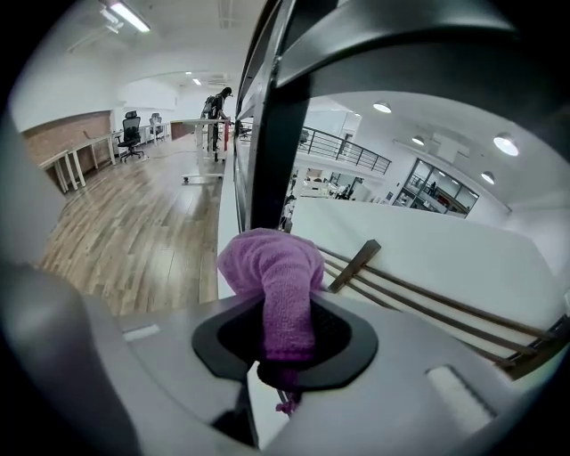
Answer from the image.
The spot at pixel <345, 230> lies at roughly 74.1 inches from the camera.
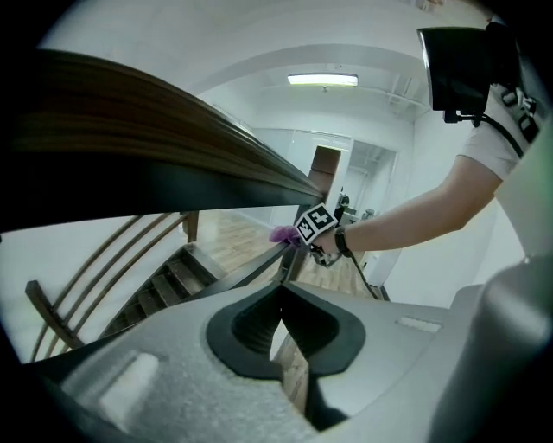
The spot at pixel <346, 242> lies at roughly 11.0 inches from the camera.
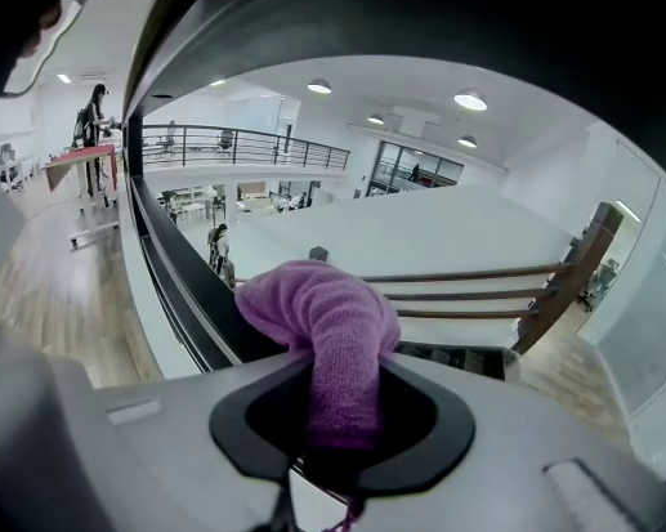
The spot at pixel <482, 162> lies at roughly 181.3 inches from the camera.
